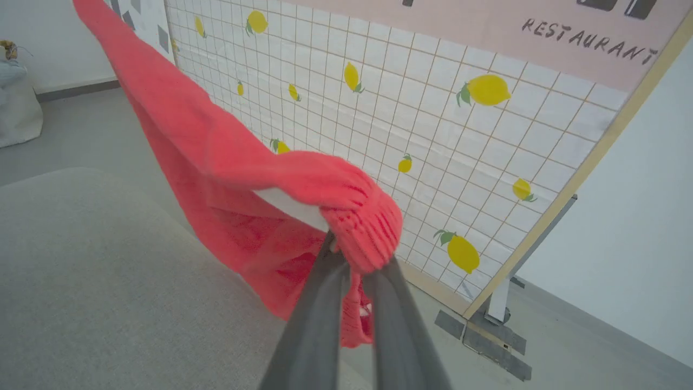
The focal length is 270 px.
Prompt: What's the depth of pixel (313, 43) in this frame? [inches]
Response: 24.7 in.

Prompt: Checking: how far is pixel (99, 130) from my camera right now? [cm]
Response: 125.8 cm.

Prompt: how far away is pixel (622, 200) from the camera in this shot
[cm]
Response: 56.7 cm.

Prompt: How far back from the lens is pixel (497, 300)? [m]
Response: 0.695 m.

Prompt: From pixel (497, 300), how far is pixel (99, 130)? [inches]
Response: 70.5 in.

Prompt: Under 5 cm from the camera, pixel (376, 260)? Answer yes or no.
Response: No.

